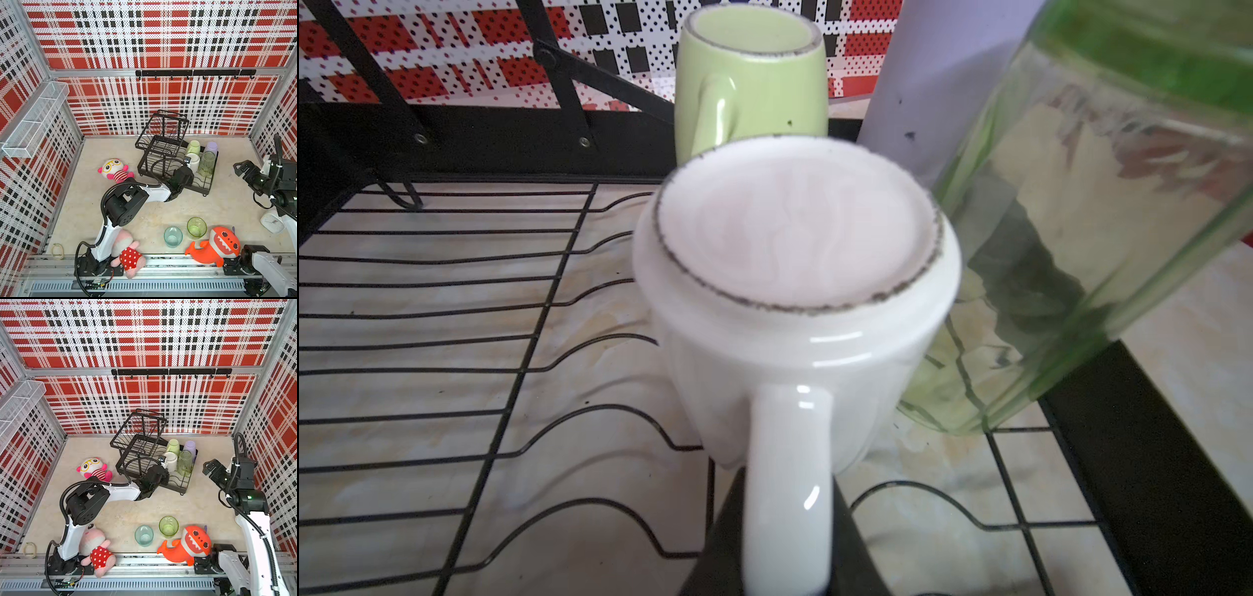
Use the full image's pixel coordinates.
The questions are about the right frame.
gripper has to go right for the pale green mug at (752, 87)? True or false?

false

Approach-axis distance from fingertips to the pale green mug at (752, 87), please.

8.2cm

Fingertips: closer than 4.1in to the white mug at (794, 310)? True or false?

true

